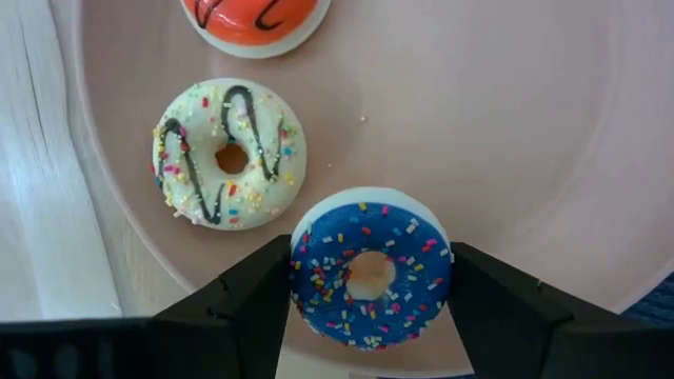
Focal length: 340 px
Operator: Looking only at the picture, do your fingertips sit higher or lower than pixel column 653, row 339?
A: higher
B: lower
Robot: A
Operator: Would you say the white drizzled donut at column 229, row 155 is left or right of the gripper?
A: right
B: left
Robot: B
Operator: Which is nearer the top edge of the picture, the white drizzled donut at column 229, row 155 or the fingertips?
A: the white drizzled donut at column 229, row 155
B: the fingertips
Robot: A
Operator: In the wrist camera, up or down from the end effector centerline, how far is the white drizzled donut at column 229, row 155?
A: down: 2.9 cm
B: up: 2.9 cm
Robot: B
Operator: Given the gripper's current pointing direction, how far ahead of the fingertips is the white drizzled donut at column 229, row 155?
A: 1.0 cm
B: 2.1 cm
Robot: A
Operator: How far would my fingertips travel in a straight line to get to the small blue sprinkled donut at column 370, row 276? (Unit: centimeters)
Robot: 1.5 cm
